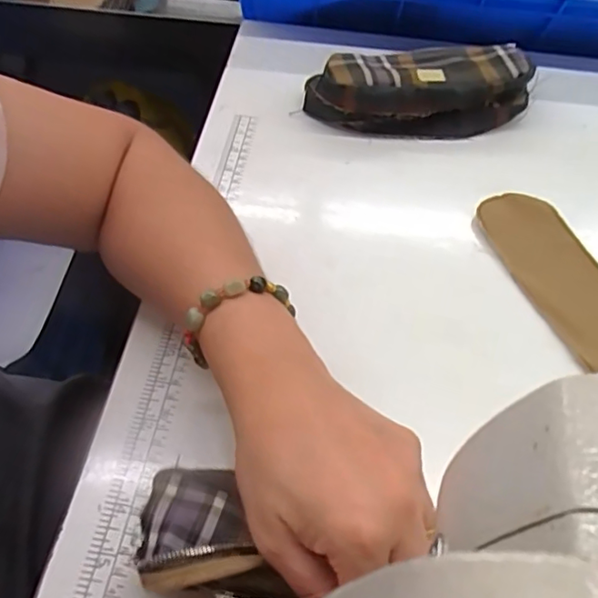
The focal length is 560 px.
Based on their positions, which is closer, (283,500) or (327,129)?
(283,500)

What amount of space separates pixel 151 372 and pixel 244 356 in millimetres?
102

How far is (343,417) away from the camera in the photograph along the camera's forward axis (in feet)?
0.883

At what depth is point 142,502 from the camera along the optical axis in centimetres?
31.0

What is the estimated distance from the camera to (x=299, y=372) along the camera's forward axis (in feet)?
0.920

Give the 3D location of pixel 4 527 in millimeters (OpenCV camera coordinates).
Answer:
(-208, 161, 397)

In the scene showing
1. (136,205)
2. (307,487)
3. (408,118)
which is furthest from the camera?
(408,118)

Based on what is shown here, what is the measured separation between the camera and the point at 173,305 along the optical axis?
333 mm

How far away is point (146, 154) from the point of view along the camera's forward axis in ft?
1.221

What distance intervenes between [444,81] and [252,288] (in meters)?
0.305

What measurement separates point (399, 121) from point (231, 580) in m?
0.388

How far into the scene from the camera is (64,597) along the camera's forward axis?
10.99 inches

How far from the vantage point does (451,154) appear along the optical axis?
1.651 ft

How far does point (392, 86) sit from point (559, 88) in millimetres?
200

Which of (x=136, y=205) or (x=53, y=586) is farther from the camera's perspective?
(x=136, y=205)

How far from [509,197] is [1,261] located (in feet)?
2.302

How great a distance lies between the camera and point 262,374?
0.276 metres

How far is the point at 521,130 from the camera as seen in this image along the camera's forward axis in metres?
0.526

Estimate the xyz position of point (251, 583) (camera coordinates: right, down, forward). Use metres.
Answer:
(-0.023, 0.135, 0.267)

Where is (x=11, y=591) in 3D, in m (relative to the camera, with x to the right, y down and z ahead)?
(-0.196, 0.199, 0.384)

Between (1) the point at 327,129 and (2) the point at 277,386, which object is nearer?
(2) the point at 277,386

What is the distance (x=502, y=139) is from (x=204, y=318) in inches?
13.95

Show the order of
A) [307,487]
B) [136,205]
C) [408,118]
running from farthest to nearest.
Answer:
[408,118] > [136,205] > [307,487]
